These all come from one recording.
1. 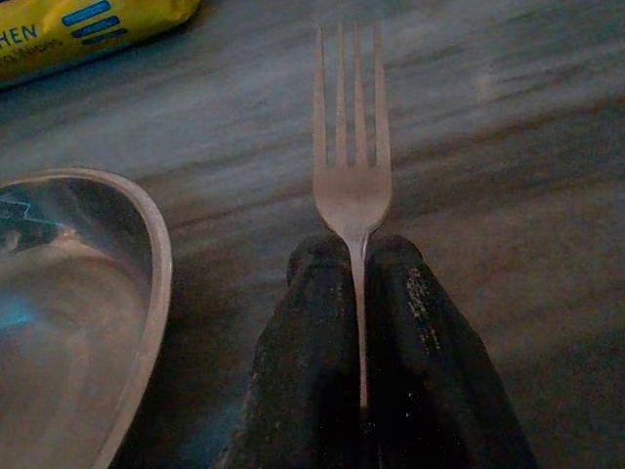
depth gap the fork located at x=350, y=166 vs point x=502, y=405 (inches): 2.9
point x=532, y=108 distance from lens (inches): 5.8
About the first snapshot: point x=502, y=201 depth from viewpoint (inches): 4.9
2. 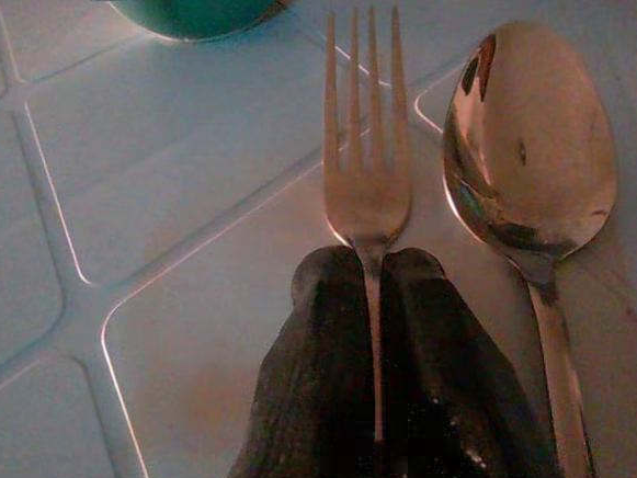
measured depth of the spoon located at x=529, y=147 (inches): 4.2
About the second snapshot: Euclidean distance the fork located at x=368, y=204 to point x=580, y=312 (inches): 2.2
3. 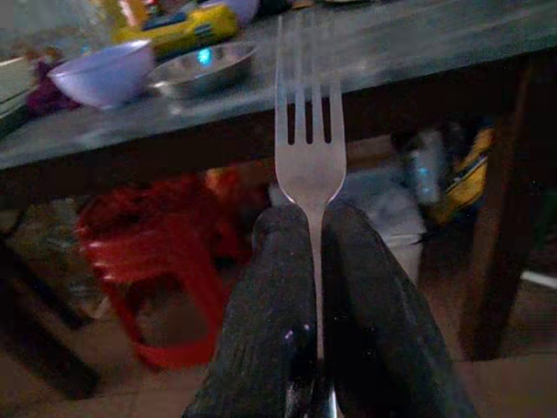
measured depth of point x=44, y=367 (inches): 33.3
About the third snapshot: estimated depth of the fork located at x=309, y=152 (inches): 4.6
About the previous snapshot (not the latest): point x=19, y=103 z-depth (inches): 6.3
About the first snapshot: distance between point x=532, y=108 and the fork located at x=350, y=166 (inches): 3.0
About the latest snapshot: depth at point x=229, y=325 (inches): 2.4
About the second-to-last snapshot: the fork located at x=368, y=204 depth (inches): 4.7
